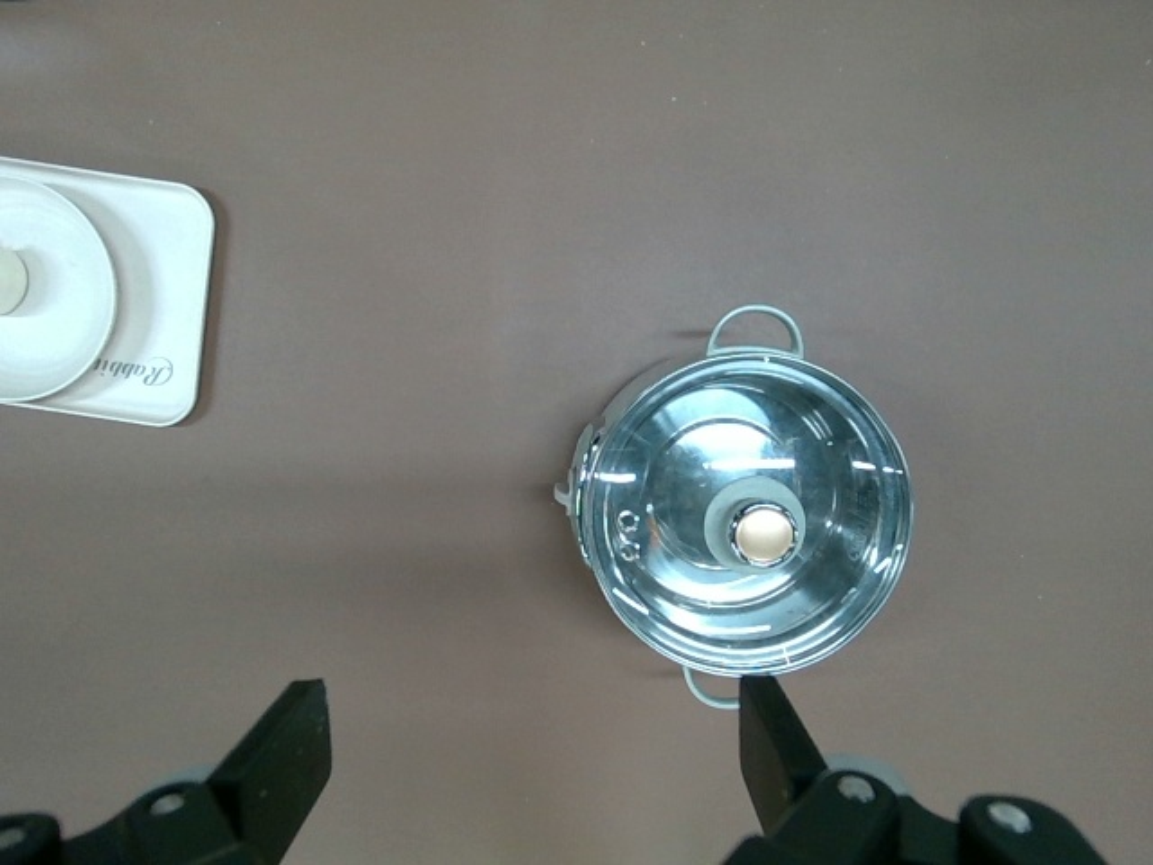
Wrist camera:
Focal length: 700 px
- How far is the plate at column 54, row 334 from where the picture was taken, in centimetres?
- 63.4 cm.
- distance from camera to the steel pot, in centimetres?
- 47.9 cm.
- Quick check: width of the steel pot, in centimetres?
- 24.4 cm.
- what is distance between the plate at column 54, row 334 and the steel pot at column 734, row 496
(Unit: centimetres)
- 62.3 cm.
